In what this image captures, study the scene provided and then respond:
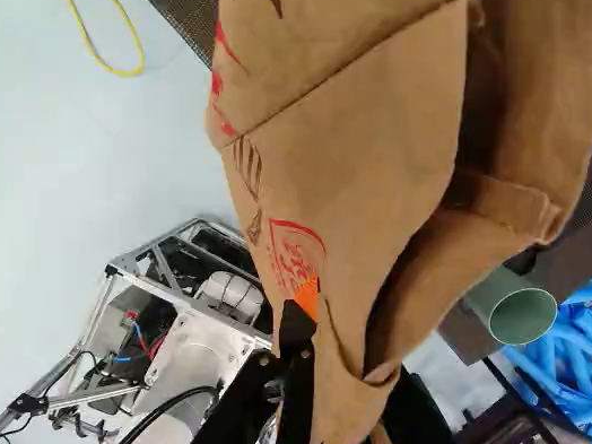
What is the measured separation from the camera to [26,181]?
116.4 cm

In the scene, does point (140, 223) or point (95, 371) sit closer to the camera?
point (95, 371)

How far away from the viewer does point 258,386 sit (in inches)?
4.33

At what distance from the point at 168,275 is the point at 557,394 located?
172.0 centimetres

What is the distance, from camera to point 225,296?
2.344 ft

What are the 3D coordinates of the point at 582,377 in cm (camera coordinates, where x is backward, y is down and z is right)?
(-106.6, 74.0, 136.6)

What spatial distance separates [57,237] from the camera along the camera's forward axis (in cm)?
121.4

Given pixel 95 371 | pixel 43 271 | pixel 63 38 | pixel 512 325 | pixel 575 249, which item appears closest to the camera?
pixel 512 325

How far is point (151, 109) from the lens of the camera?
1054mm

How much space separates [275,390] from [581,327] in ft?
5.241

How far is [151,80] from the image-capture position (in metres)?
1.032

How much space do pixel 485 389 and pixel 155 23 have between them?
2117mm

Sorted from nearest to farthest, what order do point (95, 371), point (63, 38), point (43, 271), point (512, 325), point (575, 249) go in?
point (512, 325), point (575, 249), point (95, 371), point (63, 38), point (43, 271)

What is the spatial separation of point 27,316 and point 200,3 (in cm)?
162.6

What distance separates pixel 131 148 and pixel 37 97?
0.369 metres

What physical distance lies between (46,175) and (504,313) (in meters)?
1.539

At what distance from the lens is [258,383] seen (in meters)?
0.111

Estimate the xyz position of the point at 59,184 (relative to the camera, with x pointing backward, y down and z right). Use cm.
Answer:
(-115.6, -14.2, -92.9)

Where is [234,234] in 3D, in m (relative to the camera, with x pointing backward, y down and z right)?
(-1.130, 0.055, -0.247)

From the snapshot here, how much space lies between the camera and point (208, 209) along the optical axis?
1.127 m

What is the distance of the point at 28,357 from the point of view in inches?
54.23

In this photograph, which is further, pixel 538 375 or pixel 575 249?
pixel 538 375

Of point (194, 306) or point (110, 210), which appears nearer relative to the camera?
point (194, 306)
